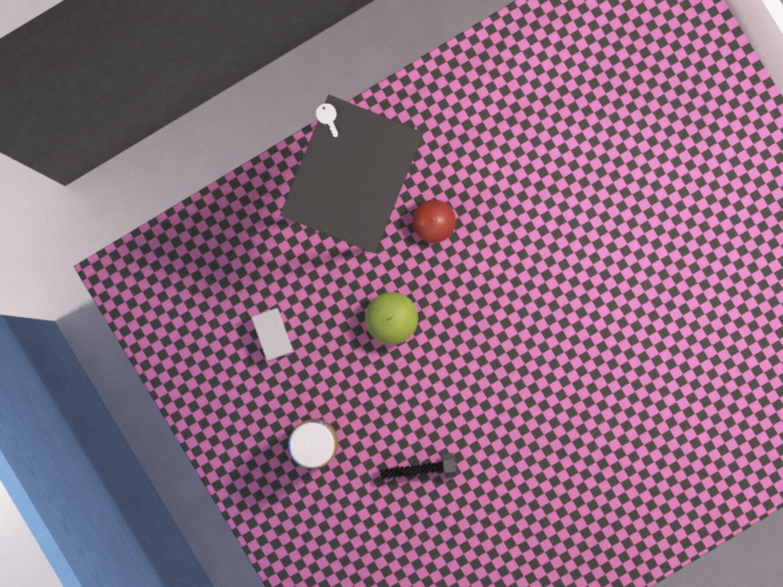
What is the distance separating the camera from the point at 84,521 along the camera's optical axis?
3.071m

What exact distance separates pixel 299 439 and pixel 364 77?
1.011m

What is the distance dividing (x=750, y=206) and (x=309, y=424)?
2.401ft

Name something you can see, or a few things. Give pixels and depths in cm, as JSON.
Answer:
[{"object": "key", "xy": [327, 116], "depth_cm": 300.0}, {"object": "block", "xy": [272, 334], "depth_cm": 323.0}]

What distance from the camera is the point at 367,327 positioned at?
3.220 m

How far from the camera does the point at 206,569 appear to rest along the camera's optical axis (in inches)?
154.53

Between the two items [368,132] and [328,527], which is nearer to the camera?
[368,132]

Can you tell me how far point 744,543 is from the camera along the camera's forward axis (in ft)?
12.865

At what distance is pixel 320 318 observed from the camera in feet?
10.708

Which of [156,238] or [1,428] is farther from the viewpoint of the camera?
[156,238]

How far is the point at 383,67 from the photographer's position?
395.2cm

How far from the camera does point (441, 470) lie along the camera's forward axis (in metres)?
3.235

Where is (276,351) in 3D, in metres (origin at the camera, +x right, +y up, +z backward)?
(-0.169, -0.085, -3.229)

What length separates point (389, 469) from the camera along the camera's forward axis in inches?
127.44

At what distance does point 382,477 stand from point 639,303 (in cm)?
46.0

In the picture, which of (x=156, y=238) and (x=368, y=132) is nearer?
(x=368, y=132)

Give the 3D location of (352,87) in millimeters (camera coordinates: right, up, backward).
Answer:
(-69, 370, -3951)

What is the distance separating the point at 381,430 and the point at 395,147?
1.569 feet
